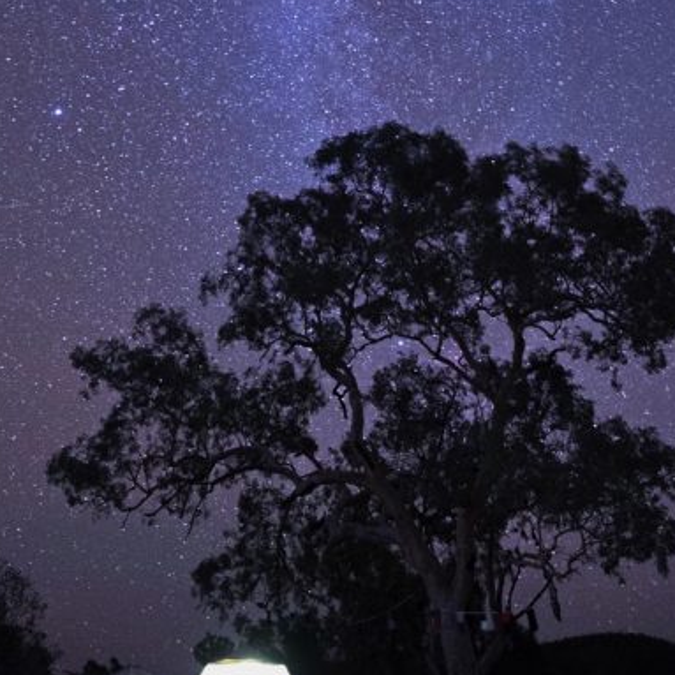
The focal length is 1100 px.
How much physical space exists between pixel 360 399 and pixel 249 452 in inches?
101

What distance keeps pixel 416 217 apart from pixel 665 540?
776 cm

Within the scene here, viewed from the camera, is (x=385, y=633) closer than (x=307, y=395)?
No

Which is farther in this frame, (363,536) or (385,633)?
(385,633)

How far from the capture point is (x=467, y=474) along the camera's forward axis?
21.9m

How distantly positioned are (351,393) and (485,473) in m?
3.47

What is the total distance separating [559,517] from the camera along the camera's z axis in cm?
2190

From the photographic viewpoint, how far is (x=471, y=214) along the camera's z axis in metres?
22.2

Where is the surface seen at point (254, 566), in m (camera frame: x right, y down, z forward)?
(-1.80, 4.90, 24.31)

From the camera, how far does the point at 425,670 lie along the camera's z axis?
28.9 metres

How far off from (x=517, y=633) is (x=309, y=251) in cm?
1132

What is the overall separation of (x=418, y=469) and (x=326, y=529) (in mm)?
2727

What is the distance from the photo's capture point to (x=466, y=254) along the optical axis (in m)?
22.1

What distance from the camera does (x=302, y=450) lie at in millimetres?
22988

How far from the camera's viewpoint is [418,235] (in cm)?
2225

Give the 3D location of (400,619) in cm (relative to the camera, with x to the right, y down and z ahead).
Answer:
(152, 676, 2752)

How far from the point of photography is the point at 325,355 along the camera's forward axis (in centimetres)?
2274

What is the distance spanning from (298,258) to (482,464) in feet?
18.5

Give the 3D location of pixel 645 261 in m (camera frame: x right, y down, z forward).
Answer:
(6.12, -1.51, 22.03)

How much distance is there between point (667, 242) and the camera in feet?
72.7

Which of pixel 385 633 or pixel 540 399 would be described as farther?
pixel 385 633
